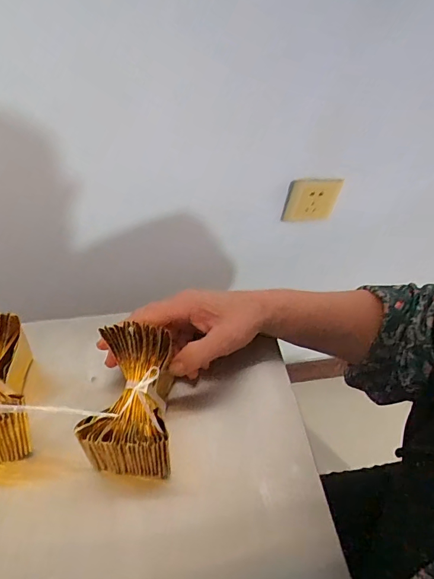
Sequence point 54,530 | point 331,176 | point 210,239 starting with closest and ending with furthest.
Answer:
point 54,530 → point 331,176 → point 210,239

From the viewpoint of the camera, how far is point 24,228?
0.70m

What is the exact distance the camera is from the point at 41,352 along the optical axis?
0.44 meters

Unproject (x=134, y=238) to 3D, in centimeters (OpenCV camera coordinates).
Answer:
(-15.0, -9.2, 76.4)

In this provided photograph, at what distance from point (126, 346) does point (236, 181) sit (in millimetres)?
386

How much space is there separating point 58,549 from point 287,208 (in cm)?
59.9

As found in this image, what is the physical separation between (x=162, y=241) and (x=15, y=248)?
0.25 meters

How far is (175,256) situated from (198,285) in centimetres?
9.5

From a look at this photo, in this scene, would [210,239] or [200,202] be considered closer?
[200,202]

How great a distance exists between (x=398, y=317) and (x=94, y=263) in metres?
0.56

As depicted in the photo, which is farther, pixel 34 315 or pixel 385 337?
pixel 34 315

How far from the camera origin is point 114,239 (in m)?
0.76

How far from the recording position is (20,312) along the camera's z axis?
32.64 inches

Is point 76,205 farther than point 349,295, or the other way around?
point 76,205

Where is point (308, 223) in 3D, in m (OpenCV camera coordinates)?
(0.166, -0.119, 0.770)

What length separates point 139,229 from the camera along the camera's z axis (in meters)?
0.75

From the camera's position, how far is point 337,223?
780mm

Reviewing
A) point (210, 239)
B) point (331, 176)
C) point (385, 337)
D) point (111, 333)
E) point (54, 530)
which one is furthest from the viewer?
point (210, 239)

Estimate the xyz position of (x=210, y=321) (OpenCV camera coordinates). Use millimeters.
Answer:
(-6, 28, 378)

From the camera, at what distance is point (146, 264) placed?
822mm

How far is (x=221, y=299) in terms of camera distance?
39.0 centimetres

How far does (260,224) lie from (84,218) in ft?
1.00

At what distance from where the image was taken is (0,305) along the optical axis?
2.640 feet
